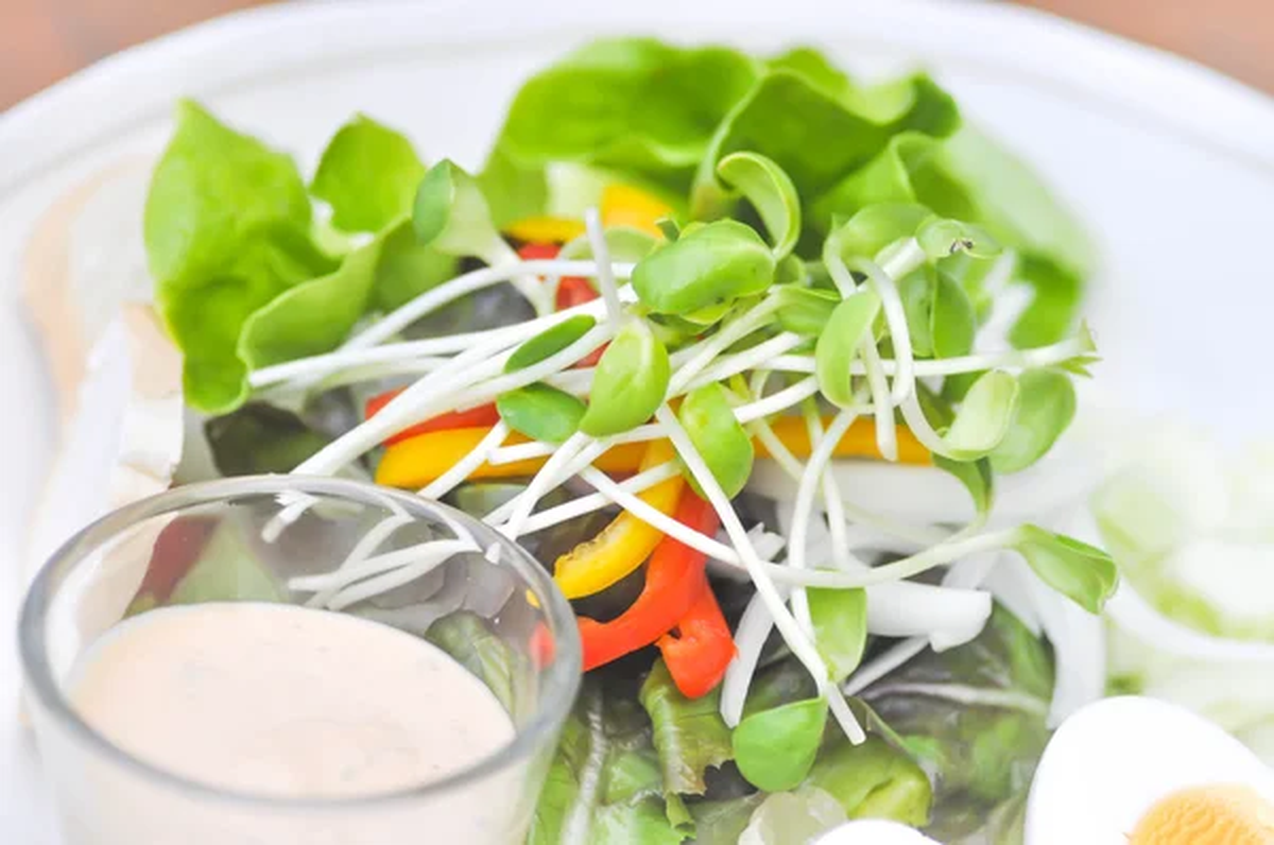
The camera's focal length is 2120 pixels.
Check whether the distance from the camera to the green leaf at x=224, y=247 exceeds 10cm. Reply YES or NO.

YES

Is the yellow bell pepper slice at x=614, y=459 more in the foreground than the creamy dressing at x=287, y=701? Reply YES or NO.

NO

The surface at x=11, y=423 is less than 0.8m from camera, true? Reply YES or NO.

YES

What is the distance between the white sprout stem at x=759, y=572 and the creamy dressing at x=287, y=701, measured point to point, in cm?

7cm

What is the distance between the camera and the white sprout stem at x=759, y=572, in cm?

29cm

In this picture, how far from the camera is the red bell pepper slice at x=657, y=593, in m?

0.29m

